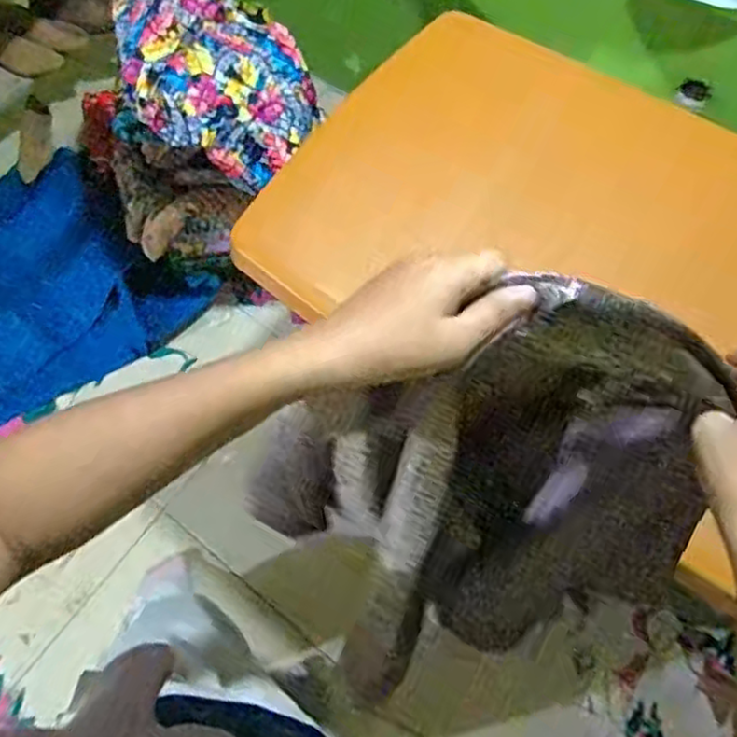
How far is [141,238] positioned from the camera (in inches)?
46.55

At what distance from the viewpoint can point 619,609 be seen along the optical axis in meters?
1.254

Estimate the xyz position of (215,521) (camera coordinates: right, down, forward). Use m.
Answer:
(-0.285, 0.261, 1.250)

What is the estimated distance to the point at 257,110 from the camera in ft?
3.155

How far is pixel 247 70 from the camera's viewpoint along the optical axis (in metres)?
0.950

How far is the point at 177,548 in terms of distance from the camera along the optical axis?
1239 millimetres

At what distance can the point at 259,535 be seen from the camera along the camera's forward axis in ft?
4.121

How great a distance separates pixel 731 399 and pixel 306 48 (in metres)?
1.294

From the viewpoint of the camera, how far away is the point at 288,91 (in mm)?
986

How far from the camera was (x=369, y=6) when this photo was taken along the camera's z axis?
1.357m

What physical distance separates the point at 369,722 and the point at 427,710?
9.5 cm

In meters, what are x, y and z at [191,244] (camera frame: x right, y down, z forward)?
(-0.352, -0.249, 1.282)

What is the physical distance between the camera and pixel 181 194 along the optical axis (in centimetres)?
111.6

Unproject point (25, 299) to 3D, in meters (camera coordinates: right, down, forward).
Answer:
(-0.717, -0.149, 1.340)
